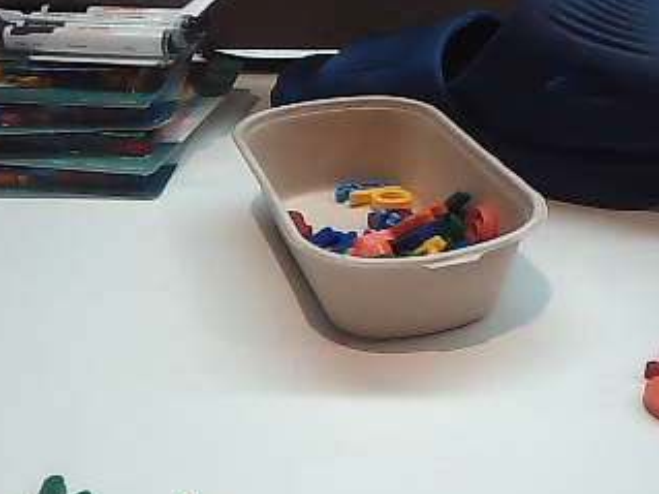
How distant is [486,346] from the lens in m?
0.397

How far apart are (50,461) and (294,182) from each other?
9.15 inches

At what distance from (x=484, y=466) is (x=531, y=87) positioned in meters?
0.237

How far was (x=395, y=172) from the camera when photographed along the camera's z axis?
53.0 cm

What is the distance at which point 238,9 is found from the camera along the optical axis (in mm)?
683

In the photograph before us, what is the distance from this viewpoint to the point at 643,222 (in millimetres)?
492

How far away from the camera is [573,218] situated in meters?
0.500

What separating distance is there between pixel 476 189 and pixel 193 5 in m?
0.223

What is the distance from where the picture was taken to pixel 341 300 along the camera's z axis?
1.279 ft

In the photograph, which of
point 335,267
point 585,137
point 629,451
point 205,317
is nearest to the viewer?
point 629,451

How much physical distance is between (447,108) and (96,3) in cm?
25.7

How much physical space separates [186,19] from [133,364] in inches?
9.68

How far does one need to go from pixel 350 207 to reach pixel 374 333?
127 mm

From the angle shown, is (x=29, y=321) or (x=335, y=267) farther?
(x=29, y=321)

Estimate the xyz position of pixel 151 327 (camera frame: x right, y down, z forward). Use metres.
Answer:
(-0.079, 0.036, 0.419)

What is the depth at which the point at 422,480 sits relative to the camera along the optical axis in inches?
12.83

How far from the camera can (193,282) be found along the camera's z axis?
453 mm

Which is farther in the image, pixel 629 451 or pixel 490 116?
pixel 490 116

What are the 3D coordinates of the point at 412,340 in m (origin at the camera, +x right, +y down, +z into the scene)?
(0.036, 0.040, 0.404)

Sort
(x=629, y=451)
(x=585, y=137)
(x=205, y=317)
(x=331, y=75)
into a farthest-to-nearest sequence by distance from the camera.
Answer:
(x=331, y=75), (x=585, y=137), (x=205, y=317), (x=629, y=451)

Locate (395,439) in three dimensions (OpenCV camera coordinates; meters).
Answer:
(0.025, 0.071, 0.346)

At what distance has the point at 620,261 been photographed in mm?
457

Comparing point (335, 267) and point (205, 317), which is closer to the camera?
point (335, 267)
